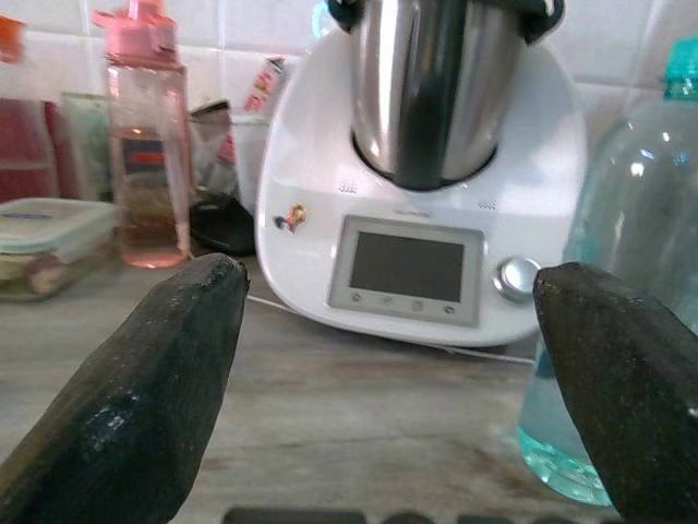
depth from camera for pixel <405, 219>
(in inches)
15.0 in
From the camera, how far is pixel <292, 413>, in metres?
0.278 m
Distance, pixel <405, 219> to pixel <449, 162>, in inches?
2.6 in
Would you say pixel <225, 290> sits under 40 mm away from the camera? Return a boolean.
false
